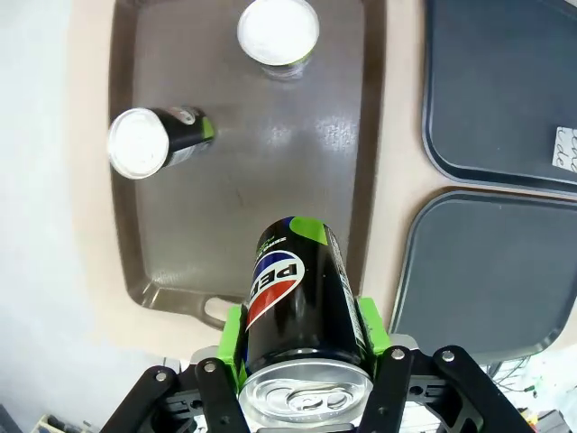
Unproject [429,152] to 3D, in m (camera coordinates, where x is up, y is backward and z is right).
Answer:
(0.072, -0.320, 0.149)

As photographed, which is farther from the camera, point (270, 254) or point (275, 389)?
point (270, 254)

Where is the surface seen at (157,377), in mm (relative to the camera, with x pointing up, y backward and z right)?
(-60, -109, -50)

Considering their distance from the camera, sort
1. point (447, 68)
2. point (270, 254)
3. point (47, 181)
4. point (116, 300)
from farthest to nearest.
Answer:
point (116, 300), point (47, 181), point (447, 68), point (270, 254)

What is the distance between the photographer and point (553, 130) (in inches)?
11.98

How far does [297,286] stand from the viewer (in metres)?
0.146

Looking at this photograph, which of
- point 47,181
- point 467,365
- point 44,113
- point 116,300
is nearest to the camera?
point 467,365

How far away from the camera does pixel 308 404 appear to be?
0.374ft

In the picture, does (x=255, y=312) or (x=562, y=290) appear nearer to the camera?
(x=255, y=312)

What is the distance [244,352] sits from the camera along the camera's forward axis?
0.125 meters

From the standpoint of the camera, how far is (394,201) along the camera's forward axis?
1.141 feet

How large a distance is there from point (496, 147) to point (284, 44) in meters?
0.275

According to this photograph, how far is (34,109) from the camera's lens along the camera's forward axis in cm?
32.5

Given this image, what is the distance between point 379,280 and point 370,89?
218 millimetres

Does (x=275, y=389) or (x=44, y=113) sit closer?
(x=275, y=389)

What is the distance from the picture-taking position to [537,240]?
1.160 ft

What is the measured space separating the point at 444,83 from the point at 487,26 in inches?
3.82

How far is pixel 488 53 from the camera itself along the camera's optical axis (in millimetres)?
284

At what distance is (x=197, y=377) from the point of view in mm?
106

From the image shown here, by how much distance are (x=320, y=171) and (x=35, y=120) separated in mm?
382

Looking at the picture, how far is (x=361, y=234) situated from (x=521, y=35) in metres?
0.316

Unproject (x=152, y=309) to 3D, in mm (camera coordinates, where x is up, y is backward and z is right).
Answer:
(-114, -387, -175)

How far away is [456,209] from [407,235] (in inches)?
2.64
